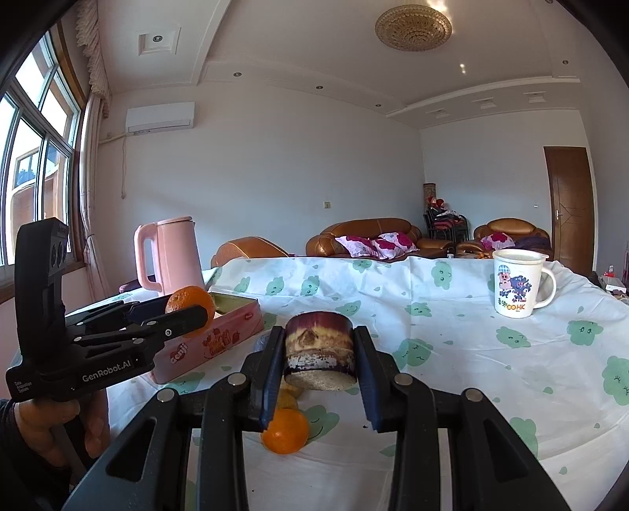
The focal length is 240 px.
Q: 200 centimetres: is the spot at pixel 257,185 farther than that from the camera? Answer yes or no.
A: Yes
Q: If I'm looking through this camera, how far away is the loose orange at 286,431? Write numbers in words.
A: Fourteen centimetres
Q: Report the depth value at the spot at pixel 446,118. Write numbers in words.
A: Three hundred forty-three centimetres
Q: Could you figure out which of the spot at pixel 283,225 and the spot at pixel 510,312 is farther away?
A: The spot at pixel 283,225
